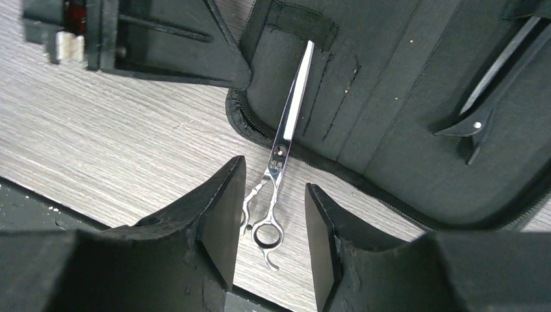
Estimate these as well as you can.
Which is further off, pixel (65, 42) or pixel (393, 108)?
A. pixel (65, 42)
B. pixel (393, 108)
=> B. pixel (393, 108)
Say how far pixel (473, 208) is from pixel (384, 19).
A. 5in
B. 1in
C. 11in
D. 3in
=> A. 5in
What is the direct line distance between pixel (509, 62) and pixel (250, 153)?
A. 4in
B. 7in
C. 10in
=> B. 7in
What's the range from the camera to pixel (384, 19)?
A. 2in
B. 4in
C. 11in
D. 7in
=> D. 7in
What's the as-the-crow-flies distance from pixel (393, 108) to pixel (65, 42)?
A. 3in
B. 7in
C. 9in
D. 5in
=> B. 7in
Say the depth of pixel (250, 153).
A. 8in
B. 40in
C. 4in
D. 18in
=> A. 8in
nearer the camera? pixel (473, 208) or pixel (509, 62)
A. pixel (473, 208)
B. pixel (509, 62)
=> B. pixel (509, 62)
